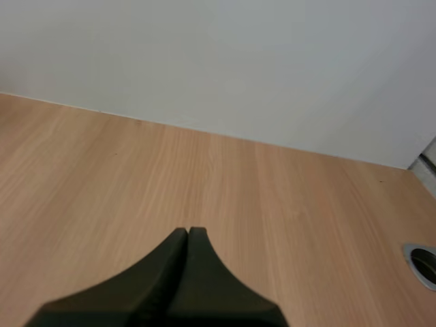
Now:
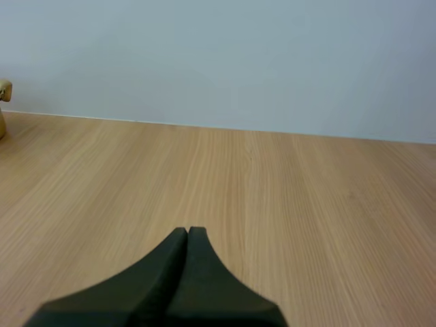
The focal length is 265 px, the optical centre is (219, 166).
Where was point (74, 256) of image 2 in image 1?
[22, 268]
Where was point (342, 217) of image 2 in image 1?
[287, 237]
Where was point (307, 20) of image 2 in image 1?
[283, 38]
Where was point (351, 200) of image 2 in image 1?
[299, 220]
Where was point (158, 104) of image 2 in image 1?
[124, 97]
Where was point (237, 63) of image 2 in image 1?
[210, 68]
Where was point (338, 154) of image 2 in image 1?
[295, 169]
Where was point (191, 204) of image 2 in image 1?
[148, 214]
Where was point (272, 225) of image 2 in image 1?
[222, 243]
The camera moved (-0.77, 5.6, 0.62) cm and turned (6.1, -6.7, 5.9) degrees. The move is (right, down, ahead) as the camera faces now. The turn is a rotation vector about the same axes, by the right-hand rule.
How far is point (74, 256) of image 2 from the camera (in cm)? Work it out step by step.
Match in image 1: (22, 268)
Lens distortion: small
Corrected for the turn = (22, 268) rotated by (-6.1, 6.7, -5.9) degrees = (70, 311)
Parallax in y = 311 - 256 = 55 px
Pixels from centre = 311 - 166 = 145 px
Depth = (focal length * move down - pixels from centre * move ahead) / parallax = (265 * 5.6 - 145 * 0.62) / 55 = (1484 - 89.9) / 55 = 1394.1 / 55 = 25.3 cm
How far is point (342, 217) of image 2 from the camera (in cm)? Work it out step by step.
Match in image 1: (287, 237)
Lens distortion: small
Corrected for the turn = (287, 237) rotated by (-6.1, 6.7, -5.9) degrees = (333, 262)
Parallax in y = 262 - 217 = 45 px
Pixels from centre = 262 - 166 = 96 px
Depth = (focal length * move down - pixels from centre * move ahead) / parallax = (265 * 5.6 - 96 * 0.62) / 45 = (1484 - 59.52) / 45 = 1424.48 / 45 = 31.7 cm
